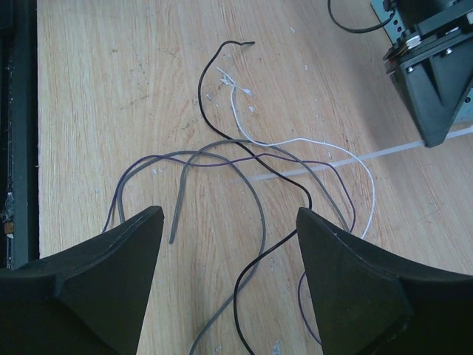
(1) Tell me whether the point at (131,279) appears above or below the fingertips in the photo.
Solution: In the photo, the point at (131,279) is below the fingertips.
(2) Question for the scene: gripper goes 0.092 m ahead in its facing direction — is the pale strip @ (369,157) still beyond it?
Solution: yes
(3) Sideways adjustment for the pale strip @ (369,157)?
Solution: It's 0.179 m right.
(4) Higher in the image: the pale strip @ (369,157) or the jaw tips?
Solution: In the image, the pale strip @ (369,157) appears higher than the jaw tips.
